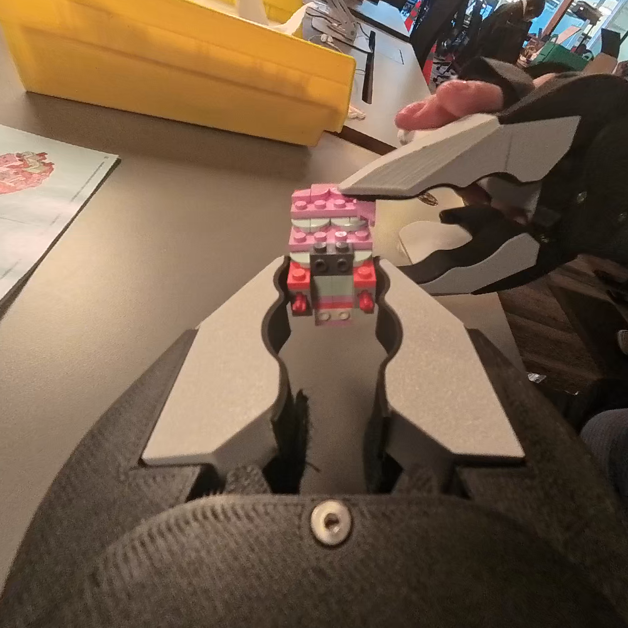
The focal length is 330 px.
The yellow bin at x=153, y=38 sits 26.7 cm from the camera.
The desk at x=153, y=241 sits 22.6 cm from the camera.
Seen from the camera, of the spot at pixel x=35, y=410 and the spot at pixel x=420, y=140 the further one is the spot at pixel x=35, y=410.
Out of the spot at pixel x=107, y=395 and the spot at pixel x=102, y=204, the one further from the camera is the spot at pixel x=102, y=204.
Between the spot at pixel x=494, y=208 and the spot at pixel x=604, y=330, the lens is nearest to the spot at pixel x=494, y=208.
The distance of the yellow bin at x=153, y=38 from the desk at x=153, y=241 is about 18.2 cm.
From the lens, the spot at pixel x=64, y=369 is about 16.2 cm away.
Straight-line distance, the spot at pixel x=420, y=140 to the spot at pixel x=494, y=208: 8.4 cm.
